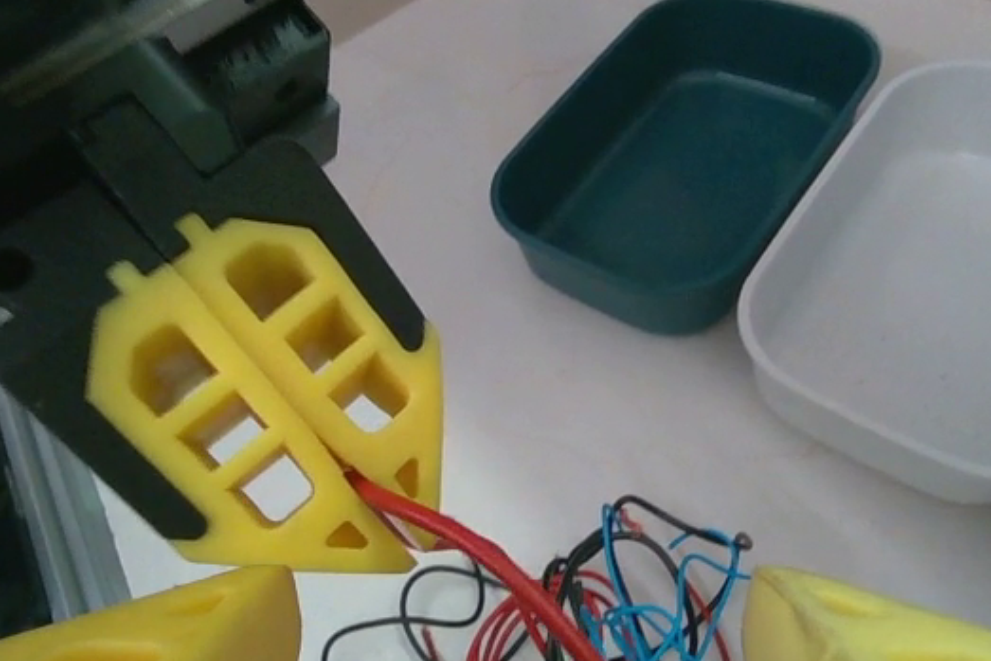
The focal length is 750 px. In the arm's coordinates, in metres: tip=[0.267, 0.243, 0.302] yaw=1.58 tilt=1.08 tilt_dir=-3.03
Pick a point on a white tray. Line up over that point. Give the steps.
White tray: pixel (929, 313)
Going straight down, the gripper lands at: (541, 629)
Error right in the image ≈ 0.177 m
Error up in the image ≈ 0.220 m
Image right, in the arm's axes = (cos(yaw), sin(yaw)) = (cos(1.58), sin(1.58)) = (-0.009, 1.000)
Image up, in the arm's axes = (-sin(yaw), cos(yaw)) = (-1.000, -0.009)
Move = error right × image right + error up × image up = 0.177 × (-0.009, 1.000) + 0.220 × (-1.000, -0.009) = (-0.222, 0.175) m
Goal = tip + move = (0.267, 0.243) + (-0.222, 0.175) = (0.045, 0.418) m
Length of the move = √((-0.222)² + 0.175²) = 0.283 m
Lined up already (within 0.02 m)? 0.283 ≥ 0.02, so no
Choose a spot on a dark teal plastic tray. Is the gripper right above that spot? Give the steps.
Dark teal plastic tray: pixel (643, 196)
Going straight down, the gripper lands at: (541, 629)
Error right in the image ≈ 0.030 m
Error up in the image ≈ 0.340 m
Image right, in the arm's axes = (cos(yaw), sin(yaw)) = (cos(1.58), sin(1.58)) = (-0.009, 1.000)
Image up, in the arm's axes = (-sin(yaw), cos(yaw)) = (-1.000, -0.009)
Move = error right × image right + error up × image up = 0.030 × (-0.009, 1.000) + 0.340 × (-1.000, -0.009) = (-0.340, 0.027) m
Goal = tip + move = (0.267, 0.243) + (-0.340, 0.027) = (-0.073, 0.270) m
Length of the move = √((-0.340)² + 0.027²) = 0.341 m
Lined up (within 0.02 m)? 0.341 ≥ 0.02, so no
